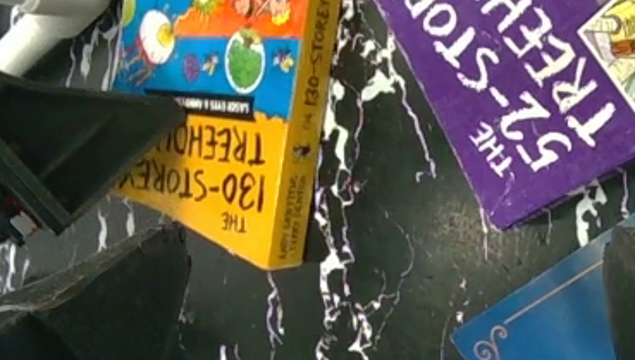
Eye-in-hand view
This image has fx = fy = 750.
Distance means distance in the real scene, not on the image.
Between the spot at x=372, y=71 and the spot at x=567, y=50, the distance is 0.108 m.
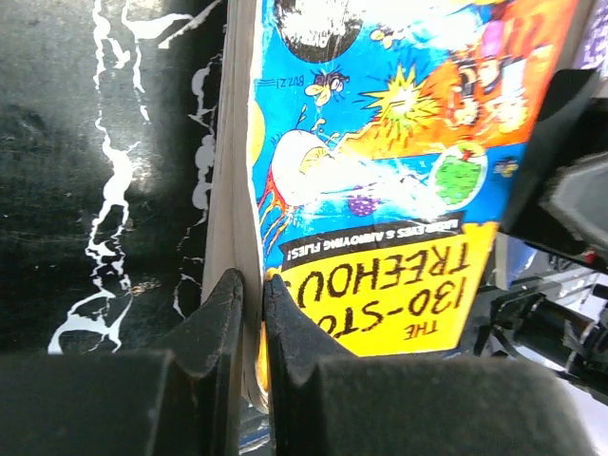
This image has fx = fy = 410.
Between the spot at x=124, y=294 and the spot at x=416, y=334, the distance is 0.136 m.
